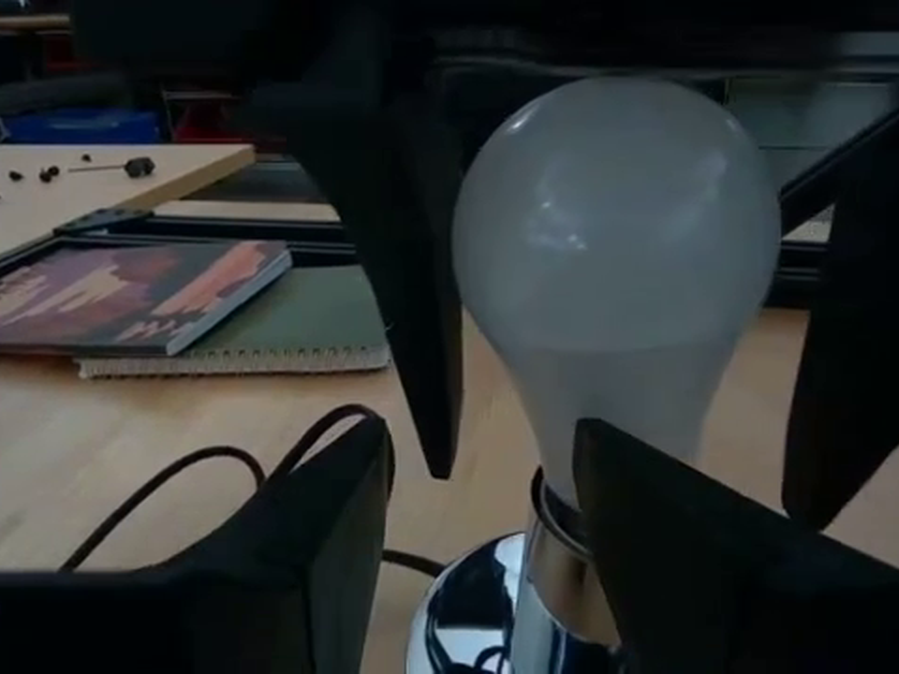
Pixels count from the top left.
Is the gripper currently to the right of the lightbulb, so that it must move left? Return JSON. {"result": false}
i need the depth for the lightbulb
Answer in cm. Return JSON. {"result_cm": 9.1}
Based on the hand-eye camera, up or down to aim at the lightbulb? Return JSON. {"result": "up"}
